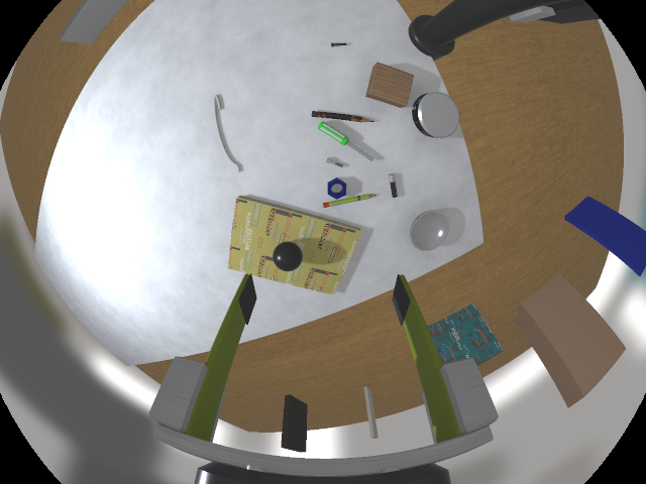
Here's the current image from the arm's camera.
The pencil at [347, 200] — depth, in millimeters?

Around 397 millimeters

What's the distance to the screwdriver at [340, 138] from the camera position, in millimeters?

Around 337 millimeters

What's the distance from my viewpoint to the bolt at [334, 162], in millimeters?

Around 366 millimeters

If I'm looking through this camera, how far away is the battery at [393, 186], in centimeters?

Around 38.3 centimeters

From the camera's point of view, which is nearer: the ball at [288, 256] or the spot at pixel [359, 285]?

The ball at [288, 256]

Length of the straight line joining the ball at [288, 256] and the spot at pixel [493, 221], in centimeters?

Around 168.4 centimeters

